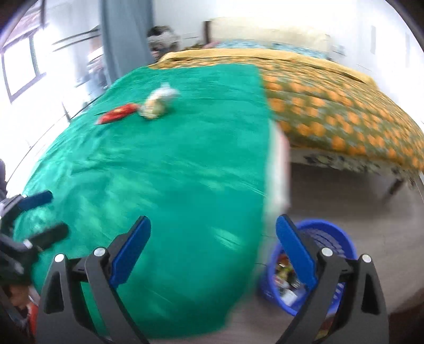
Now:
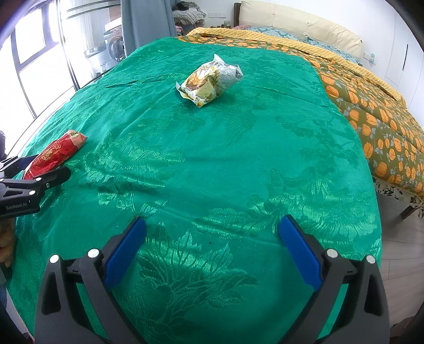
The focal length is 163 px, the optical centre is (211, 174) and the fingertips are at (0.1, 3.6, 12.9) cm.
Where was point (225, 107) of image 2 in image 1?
[169, 117]
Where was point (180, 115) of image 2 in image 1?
[141, 127]
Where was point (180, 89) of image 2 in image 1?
[143, 110]
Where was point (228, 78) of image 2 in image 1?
[169, 98]
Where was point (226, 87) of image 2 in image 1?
[169, 104]
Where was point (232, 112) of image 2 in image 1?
[173, 120]
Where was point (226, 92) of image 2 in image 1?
[171, 107]
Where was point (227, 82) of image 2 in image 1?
[168, 100]
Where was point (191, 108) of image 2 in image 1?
[149, 121]
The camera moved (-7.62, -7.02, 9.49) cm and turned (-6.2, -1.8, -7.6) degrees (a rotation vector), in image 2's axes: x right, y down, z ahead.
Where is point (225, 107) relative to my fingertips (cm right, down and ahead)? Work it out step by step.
In image 1: (169, 117)
Lens distortion: too large to triangulate
Depth by eye ≈ 20.1 cm
Right of the camera ≈ 1.8 cm
Down from the camera ≈ -8.9 cm
Offset = (right, down, depth) - fingertips = (1.8, -8.9, 20.1) - (0.1, 3.6, 12.9) = (1.7, -12.5, 7.2) cm
Is that point where the fingertips would close? no
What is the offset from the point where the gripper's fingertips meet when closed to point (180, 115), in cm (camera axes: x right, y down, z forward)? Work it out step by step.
In image 1: (141, 127)
Lens distortion: too large to triangulate
Depth by eye ≈ 19.0 cm
Right of the camera ≈ -3.9 cm
Down from the camera ≈ -7.4 cm
Offset = (right, down, depth) - fingertips = (-3.9, -7.4, 19.0) - (0.1, 3.6, 12.9) = (-4.0, -11.0, 6.1) cm
Is that point where the fingertips would close? no
